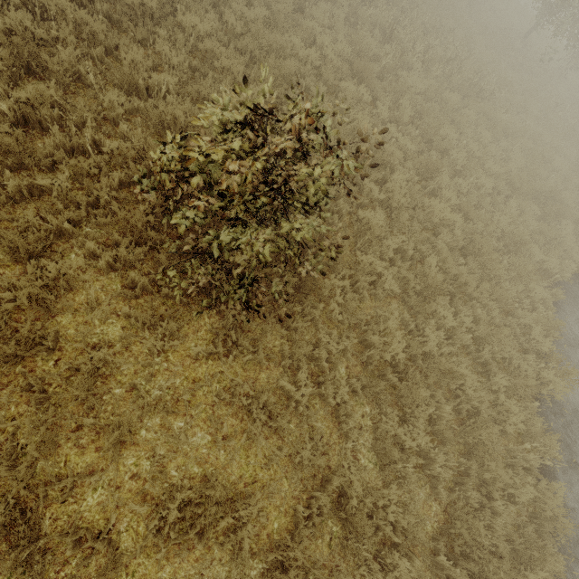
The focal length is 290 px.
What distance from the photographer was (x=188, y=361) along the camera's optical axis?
394cm

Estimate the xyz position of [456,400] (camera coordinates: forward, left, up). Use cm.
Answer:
(523, -302, -200)

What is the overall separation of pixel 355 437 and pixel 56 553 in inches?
138

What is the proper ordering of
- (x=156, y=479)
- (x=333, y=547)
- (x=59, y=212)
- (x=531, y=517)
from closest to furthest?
1. (x=156, y=479)
2. (x=333, y=547)
3. (x=59, y=212)
4. (x=531, y=517)

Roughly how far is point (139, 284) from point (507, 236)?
9.09 m

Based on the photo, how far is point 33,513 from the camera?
262 centimetres

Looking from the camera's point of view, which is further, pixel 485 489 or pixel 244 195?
pixel 485 489

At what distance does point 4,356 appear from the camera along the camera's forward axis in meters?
2.96

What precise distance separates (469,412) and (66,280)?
22.5 feet

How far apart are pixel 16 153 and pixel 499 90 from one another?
1728cm

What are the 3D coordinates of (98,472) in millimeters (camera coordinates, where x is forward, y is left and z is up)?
(3033, 2005, -1919)

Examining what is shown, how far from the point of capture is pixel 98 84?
4.78m

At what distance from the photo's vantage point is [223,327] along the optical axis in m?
4.30

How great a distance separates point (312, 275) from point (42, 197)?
393cm

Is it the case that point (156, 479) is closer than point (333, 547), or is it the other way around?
point (156, 479)

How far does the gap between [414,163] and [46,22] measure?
795cm

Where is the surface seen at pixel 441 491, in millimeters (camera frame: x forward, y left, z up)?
(4398, -2302, -3072)

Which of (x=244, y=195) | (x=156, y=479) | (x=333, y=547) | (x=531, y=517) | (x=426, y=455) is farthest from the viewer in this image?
(x=531, y=517)

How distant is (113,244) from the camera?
13.3 ft

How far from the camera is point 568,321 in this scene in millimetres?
8266

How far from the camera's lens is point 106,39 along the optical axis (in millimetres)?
5426

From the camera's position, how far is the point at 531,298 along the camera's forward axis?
7586mm

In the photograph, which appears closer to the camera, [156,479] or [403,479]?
[156,479]
